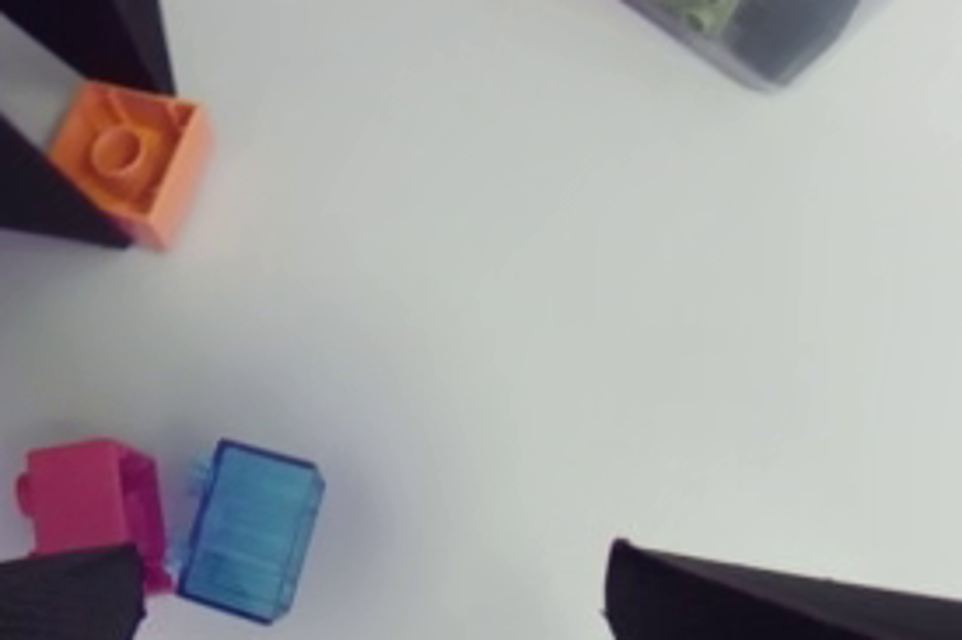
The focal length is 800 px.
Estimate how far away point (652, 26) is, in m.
0.21
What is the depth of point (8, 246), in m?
0.19
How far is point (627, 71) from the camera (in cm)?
20.4
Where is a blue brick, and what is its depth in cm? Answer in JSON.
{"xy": [250, 536], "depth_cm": 14.3}
